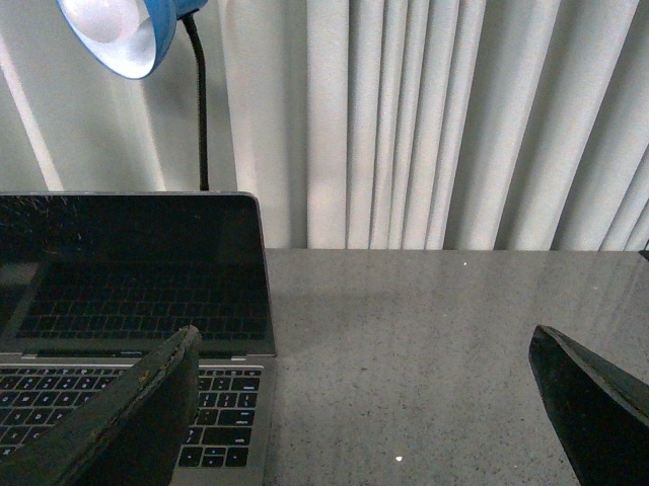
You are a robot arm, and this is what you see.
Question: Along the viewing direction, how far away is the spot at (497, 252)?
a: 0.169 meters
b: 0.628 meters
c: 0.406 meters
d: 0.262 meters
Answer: b: 0.628 meters

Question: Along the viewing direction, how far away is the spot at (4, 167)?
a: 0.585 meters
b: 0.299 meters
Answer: a: 0.585 meters

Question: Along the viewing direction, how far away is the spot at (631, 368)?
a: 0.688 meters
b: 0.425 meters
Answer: b: 0.425 meters

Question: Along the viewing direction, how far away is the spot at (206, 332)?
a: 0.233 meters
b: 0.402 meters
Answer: b: 0.402 meters

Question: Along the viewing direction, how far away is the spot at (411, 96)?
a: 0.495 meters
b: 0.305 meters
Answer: a: 0.495 meters

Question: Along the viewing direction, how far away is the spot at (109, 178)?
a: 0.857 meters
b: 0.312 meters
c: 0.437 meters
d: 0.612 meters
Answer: d: 0.612 meters

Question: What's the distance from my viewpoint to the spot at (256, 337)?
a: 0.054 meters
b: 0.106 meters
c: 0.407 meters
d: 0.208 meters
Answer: c: 0.407 meters

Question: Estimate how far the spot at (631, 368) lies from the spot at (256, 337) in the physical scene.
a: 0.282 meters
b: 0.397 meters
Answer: b: 0.397 meters

